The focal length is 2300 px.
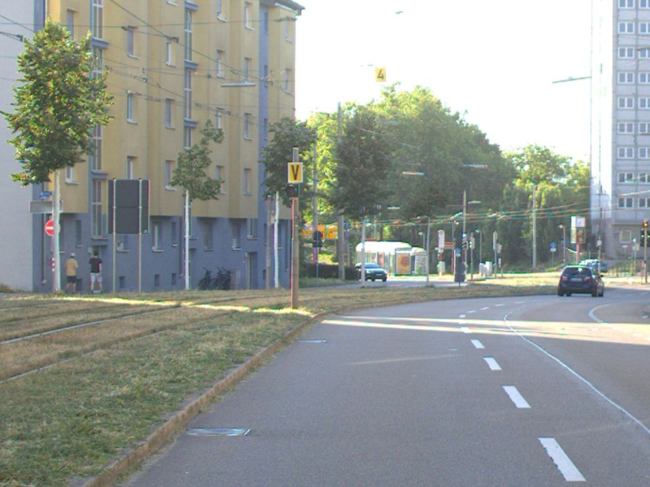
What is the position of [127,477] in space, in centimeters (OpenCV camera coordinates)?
(-117, 139, 1379)

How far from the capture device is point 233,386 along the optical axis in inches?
856

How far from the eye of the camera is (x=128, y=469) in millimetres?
14015

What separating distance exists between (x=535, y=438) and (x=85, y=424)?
11.3 ft

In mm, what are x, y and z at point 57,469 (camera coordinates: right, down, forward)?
(-1523, 1281, 13214)

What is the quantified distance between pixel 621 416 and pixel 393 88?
3676 cm

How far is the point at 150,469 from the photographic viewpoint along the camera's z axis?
48.1 feet

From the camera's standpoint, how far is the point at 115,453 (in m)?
14.6

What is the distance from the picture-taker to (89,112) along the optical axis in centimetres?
6108

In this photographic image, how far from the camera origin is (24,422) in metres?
17.3

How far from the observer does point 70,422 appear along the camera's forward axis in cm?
1701

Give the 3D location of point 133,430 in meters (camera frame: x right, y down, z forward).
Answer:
(-1.36, 1.32, 16.45)

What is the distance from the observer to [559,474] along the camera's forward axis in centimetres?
1493

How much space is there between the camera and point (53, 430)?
659 inches
